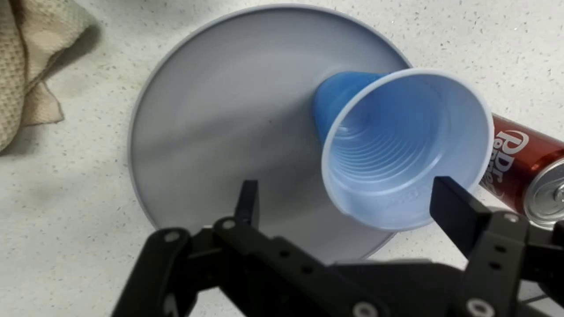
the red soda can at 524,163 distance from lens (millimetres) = 216
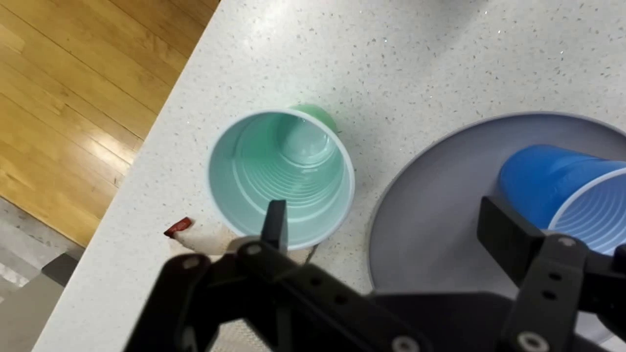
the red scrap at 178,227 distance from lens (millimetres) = 362
